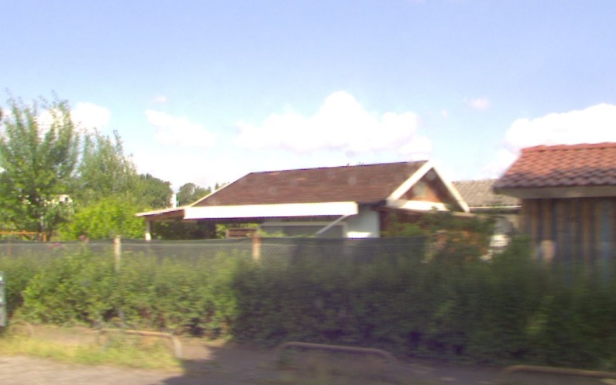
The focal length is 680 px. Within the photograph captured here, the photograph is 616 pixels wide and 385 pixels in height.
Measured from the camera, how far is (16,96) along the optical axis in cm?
1896

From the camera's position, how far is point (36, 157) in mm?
18278

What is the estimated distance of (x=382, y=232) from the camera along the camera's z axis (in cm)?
1156

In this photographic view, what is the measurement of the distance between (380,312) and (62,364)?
13.8ft

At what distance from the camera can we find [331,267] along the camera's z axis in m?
9.98

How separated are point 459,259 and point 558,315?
7.02ft

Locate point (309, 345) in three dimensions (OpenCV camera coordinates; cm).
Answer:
(3, 213, 968)

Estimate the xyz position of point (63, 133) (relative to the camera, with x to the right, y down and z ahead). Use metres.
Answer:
(-6.84, -1.57, 19.02)

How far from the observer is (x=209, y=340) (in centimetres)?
1050

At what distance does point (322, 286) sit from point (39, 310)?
6.39m

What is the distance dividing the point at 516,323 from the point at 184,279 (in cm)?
526

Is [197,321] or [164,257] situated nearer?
[197,321]

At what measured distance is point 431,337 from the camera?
8.67 metres

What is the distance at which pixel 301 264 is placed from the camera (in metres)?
9.98

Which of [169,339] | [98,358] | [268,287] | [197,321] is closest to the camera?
[98,358]

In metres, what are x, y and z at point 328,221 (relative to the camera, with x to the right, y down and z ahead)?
(0.38, 0.53, 12.85)

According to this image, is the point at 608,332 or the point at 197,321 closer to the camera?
the point at 608,332

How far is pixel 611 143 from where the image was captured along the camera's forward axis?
12.1 m

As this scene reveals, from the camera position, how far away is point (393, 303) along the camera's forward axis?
9064 mm

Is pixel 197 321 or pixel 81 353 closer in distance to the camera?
pixel 81 353

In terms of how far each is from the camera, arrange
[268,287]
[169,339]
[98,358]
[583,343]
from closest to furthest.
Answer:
[583,343]
[98,358]
[169,339]
[268,287]

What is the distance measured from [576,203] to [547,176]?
25.1 inches

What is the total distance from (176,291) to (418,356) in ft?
13.8
